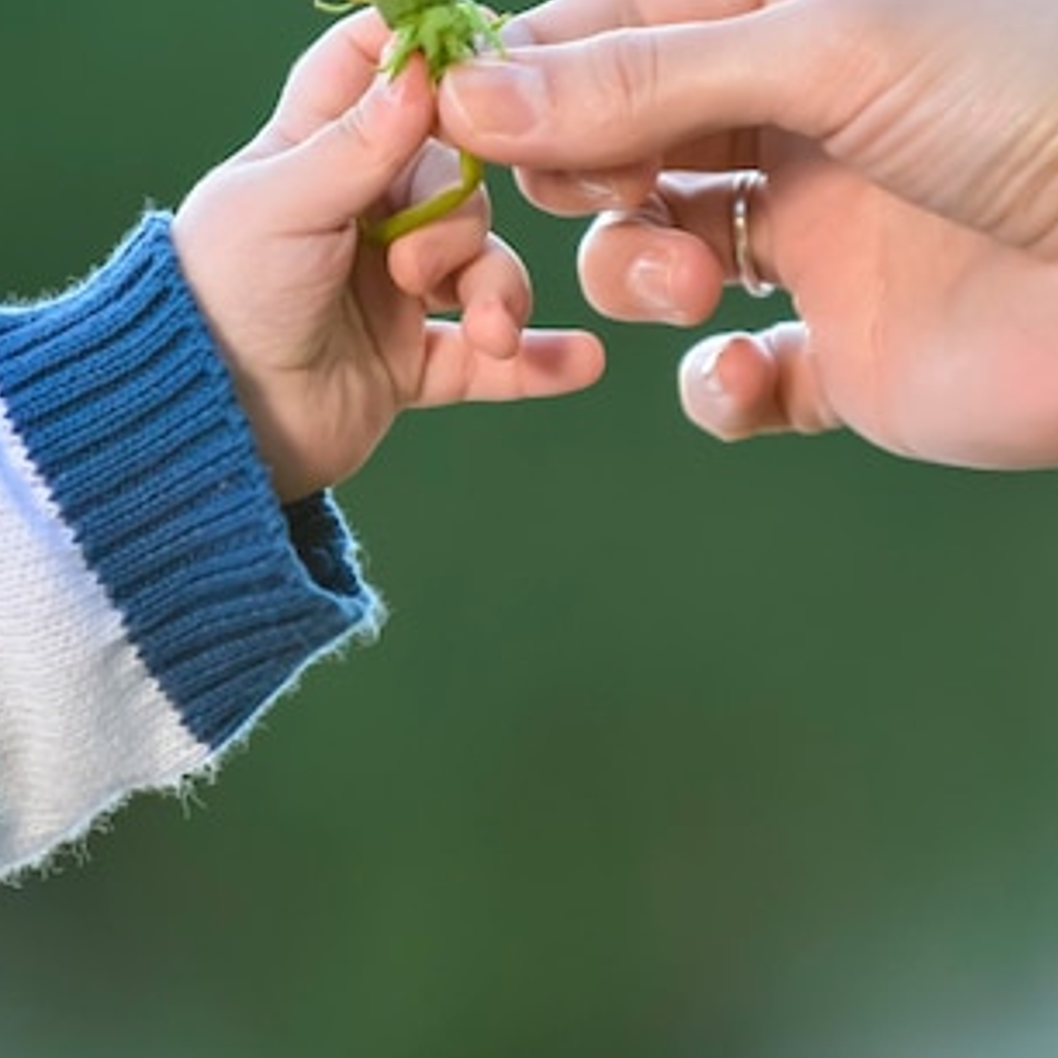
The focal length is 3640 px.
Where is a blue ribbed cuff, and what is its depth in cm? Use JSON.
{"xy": [171, 485], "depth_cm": 56.5}
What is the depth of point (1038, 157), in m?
0.567
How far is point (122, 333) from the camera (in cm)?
57.3
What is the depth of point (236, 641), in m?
0.572
